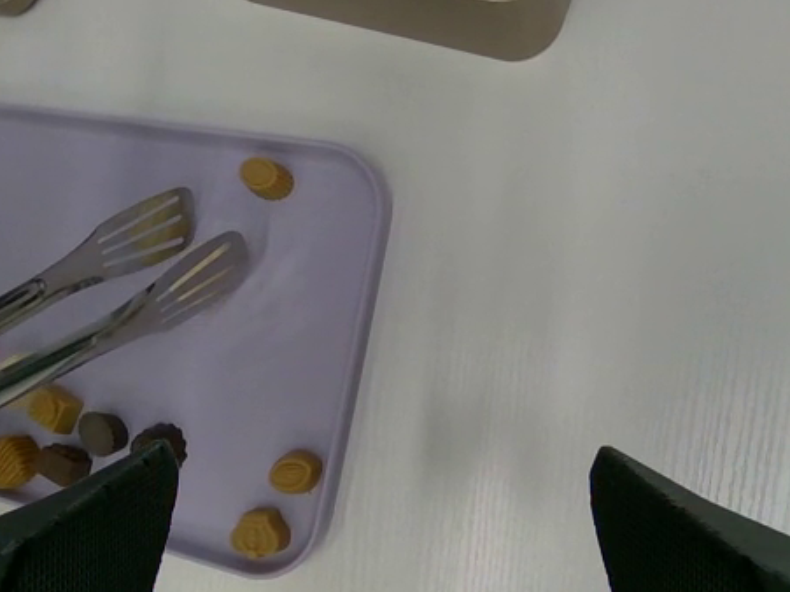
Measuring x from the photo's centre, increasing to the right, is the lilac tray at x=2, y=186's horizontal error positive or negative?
negative
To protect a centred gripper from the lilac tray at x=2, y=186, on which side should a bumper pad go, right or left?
left
